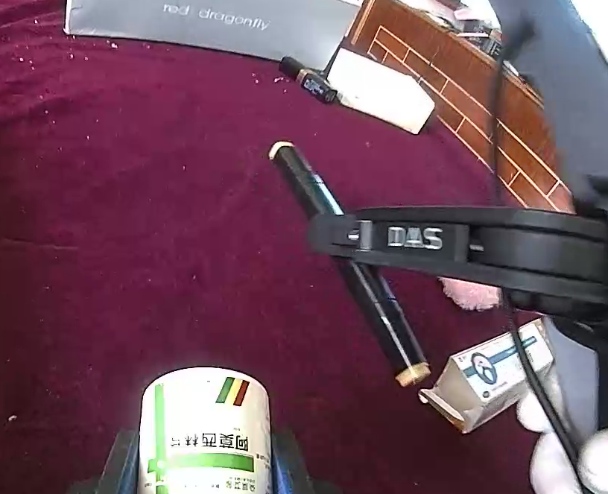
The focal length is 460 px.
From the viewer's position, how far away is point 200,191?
10.03 inches

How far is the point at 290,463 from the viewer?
96 millimetres

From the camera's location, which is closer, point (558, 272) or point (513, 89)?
point (558, 272)

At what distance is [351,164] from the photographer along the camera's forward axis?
0.363 meters

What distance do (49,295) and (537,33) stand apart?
0.196 meters

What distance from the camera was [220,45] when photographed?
438mm

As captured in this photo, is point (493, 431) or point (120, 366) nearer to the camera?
point (120, 366)

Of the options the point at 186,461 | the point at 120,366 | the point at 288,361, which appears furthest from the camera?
the point at 288,361

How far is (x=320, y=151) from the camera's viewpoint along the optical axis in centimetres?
35.7

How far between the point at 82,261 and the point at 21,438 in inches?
3.39

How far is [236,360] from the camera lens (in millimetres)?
181

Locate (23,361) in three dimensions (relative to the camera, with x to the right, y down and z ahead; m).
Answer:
(-0.100, 0.039, 0.139)

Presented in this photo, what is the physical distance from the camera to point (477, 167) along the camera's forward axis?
1.695 feet

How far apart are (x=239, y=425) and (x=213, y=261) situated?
129mm

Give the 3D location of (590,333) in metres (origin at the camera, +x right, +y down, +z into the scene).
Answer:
(0.074, 0.017, 0.098)

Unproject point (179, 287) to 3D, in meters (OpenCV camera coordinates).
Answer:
(-0.055, 0.017, 0.197)

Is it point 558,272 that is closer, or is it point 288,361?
point 558,272

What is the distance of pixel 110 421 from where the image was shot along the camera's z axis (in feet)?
0.456

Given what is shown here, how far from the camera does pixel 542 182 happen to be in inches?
36.56

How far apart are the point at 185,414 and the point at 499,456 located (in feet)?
0.618

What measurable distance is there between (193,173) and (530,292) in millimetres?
210

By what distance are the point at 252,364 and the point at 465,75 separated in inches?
43.39

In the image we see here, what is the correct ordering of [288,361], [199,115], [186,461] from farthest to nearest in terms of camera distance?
[199,115], [288,361], [186,461]
